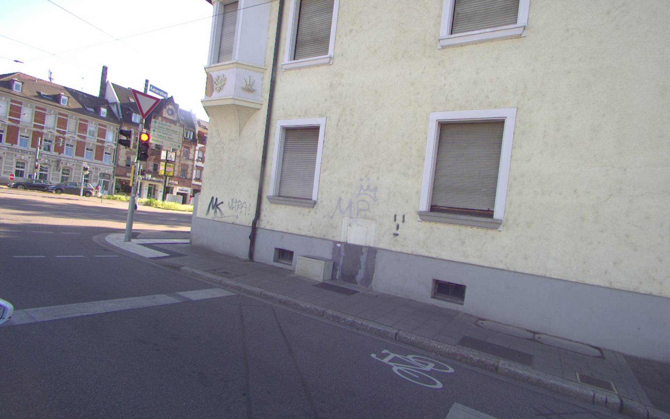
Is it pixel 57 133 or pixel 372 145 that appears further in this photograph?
pixel 57 133

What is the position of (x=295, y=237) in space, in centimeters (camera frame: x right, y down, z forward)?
(-101, 43, 836)

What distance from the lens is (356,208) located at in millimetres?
7584

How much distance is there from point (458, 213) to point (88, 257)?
309 inches

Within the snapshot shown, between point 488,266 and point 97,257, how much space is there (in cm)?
814

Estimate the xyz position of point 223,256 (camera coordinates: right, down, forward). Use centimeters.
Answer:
(-307, 98, 938)

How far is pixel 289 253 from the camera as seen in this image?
8.63m

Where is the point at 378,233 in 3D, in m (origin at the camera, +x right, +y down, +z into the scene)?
(0.89, 0.29, 7.28)

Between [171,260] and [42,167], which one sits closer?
[171,260]

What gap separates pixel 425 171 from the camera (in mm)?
6819

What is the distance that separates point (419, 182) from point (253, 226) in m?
4.38

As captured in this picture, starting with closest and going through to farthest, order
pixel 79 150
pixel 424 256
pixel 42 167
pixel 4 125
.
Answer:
pixel 424 256
pixel 4 125
pixel 42 167
pixel 79 150

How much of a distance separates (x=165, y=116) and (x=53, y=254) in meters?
60.4

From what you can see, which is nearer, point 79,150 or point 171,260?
point 171,260

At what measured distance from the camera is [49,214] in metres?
14.7

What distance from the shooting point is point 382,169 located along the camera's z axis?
7321mm

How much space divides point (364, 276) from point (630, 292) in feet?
14.3

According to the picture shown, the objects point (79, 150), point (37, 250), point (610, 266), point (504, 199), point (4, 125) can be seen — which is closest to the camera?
point (610, 266)

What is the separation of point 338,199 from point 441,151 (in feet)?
8.02

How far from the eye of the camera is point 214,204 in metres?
10.0

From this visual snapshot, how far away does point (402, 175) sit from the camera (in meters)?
7.07

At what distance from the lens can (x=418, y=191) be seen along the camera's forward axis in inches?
271

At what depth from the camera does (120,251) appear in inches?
346
